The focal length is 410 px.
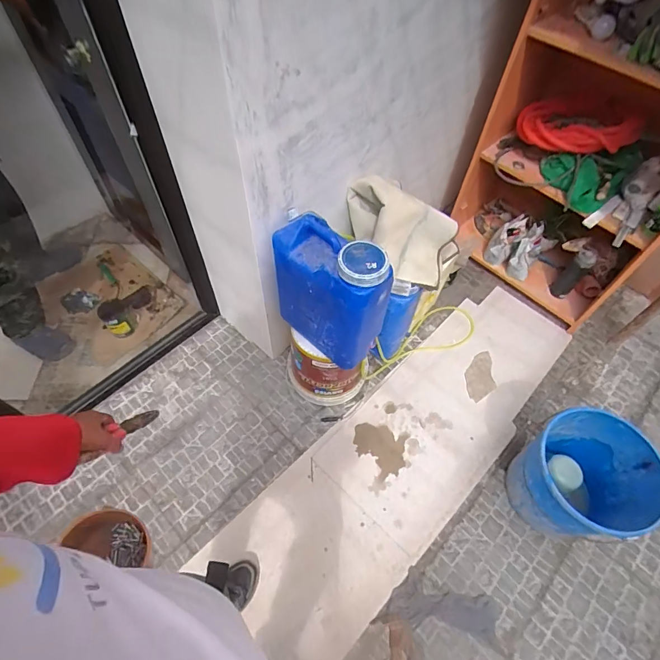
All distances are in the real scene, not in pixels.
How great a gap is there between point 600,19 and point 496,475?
1508 mm

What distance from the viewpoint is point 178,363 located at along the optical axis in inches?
65.58

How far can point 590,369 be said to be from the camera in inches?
68.22

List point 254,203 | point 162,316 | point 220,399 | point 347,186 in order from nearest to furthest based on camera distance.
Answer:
point 254,203
point 347,186
point 220,399
point 162,316

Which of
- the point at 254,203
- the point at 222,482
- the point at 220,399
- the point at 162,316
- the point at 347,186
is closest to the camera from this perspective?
the point at 254,203

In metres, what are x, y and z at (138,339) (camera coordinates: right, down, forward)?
(-0.797, 0.039, 1.713)

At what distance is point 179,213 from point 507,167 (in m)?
1.26

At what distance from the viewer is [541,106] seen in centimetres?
158.0

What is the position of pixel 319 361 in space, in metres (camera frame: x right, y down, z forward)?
(-0.034, 0.101, 1.333)

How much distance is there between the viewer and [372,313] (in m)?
1.07

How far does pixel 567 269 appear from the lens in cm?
175.1

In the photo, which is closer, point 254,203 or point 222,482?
point 254,203

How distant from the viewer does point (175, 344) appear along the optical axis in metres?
1.72

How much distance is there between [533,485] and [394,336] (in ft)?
2.21

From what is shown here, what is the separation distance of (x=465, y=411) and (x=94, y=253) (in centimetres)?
179.9

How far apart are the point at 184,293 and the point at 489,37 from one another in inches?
61.20

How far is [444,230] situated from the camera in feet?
4.29

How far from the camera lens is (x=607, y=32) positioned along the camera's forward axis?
125.8cm

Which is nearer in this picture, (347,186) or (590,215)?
(347,186)

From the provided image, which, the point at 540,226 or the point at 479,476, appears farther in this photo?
the point at 540,226

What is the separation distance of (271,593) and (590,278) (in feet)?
5.61

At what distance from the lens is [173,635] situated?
0.27 metres

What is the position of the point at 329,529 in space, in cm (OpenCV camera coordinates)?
(-0.1, 65.4, 134.4)
